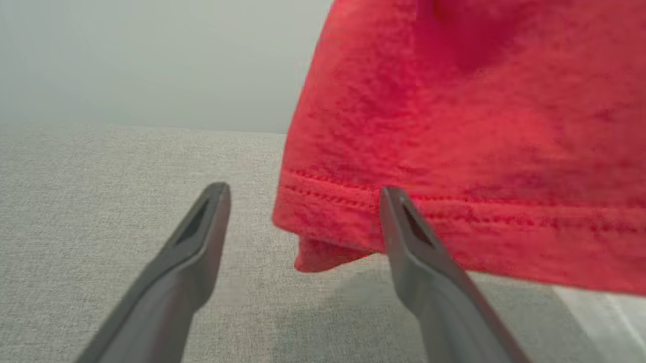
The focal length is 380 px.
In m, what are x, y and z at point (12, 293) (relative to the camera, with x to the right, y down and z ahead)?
(-0.180, 0.065, 0.199)

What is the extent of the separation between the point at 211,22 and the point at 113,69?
7.47 inches

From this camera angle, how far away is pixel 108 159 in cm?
32.9

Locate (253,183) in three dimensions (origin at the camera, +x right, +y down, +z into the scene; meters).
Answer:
(-0.062, 0.001, 0.334)

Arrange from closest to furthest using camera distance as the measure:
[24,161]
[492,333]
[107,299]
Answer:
[492,333]
[107,299]
[24,161]

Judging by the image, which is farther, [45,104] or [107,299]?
[45,104]

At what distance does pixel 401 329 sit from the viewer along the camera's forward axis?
0.764 feet

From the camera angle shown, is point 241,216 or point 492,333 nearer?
point 492,333

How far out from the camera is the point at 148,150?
0.358 metres

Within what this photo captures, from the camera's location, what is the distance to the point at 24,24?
1.784 ft

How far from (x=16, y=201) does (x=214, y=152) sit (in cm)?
17.1

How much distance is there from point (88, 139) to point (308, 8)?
0.444 metres

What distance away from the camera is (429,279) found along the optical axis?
76mm

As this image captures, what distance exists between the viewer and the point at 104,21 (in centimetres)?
57.4

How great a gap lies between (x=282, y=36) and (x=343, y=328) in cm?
56.6

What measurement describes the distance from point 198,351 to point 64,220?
146 millimetres

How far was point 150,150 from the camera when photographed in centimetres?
35.9

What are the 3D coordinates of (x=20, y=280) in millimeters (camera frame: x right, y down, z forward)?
(-181, 60, 207)

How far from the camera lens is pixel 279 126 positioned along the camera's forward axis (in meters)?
0.750

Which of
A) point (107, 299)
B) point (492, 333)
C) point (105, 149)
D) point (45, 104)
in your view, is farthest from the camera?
point (45, 104)

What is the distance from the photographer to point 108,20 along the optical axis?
0.574m

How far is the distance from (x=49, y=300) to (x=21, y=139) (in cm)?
22.5

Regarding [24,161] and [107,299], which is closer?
[107,299]
